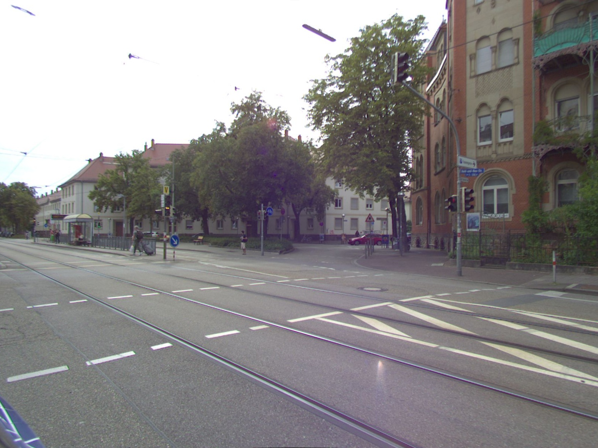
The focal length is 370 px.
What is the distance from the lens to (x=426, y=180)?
32486mm

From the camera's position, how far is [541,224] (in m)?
16.4

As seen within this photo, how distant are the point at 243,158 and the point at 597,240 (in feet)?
75.7

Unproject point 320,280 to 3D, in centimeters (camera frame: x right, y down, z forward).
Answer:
(67, 168, 1147)

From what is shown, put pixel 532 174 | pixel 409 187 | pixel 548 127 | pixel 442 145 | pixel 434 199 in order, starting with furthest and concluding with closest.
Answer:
1. pixel 434 199
2. pixel 442 145
3. pixel 409 187
4. pixel 532 174
5. pixel 548 127

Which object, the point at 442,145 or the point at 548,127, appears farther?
the point at 442,145

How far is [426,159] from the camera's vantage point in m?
32.6

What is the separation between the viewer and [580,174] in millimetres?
17624

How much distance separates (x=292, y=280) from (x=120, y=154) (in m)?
60.4

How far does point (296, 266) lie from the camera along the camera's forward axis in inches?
689

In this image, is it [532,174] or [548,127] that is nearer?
[548,127]

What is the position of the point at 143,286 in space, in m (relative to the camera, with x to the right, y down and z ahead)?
(-4.24, 1.65, 10.14)

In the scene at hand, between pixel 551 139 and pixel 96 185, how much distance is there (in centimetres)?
6892

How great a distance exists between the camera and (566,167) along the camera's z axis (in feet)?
59.1

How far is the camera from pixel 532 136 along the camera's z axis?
18.8m

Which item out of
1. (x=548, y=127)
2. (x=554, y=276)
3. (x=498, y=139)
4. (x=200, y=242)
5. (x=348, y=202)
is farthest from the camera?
(x=348, y=202)

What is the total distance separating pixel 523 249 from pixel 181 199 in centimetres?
3739

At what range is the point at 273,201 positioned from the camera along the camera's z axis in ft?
99.2

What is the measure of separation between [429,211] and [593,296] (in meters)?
23.7

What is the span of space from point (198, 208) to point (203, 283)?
119ft

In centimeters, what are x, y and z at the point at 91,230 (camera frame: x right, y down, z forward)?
(-1916, 57, 3431)

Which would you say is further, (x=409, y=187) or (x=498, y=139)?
(x=409, y=187)

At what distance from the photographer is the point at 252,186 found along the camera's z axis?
2964 cm
